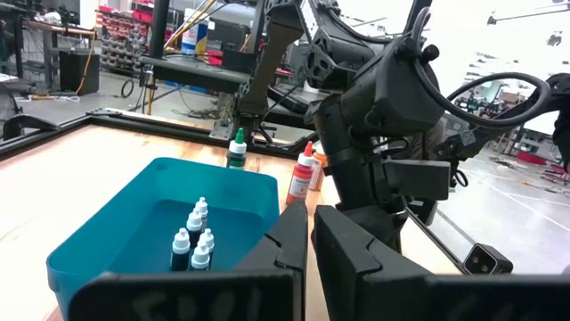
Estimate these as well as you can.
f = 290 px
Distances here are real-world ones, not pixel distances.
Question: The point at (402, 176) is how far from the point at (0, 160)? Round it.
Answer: 71 centimetres

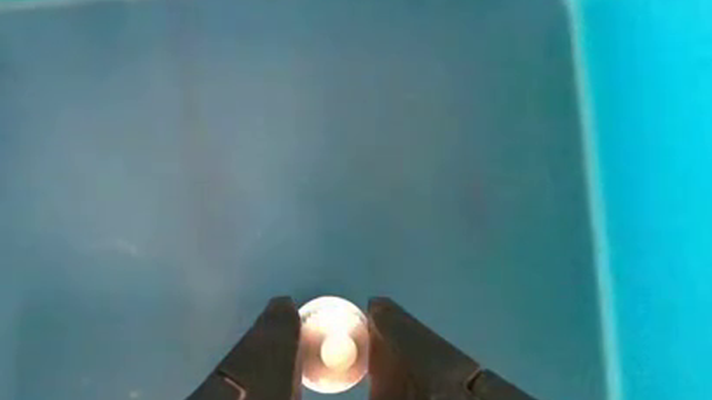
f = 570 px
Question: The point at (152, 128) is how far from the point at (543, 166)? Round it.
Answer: 10 centimetres

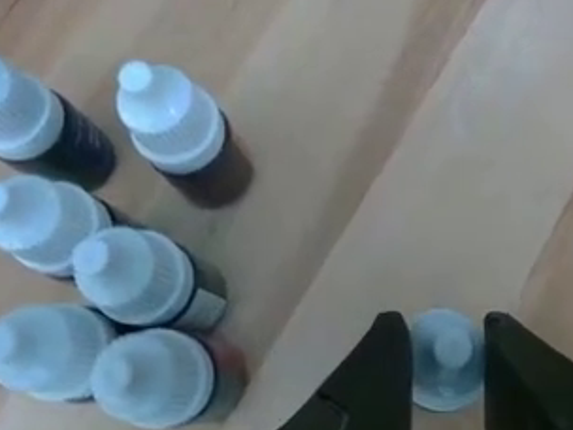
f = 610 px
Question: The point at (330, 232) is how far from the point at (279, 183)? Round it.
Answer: 2 centimetres

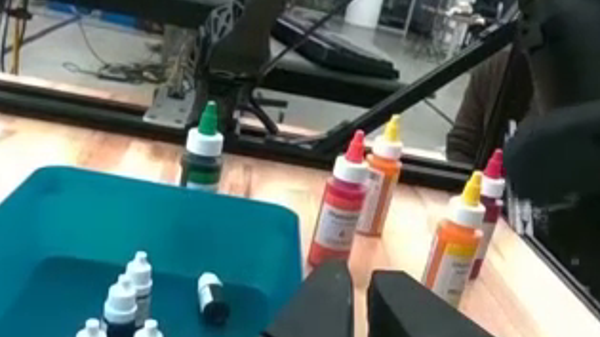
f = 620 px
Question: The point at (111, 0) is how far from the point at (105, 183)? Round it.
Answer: 137 centimetres

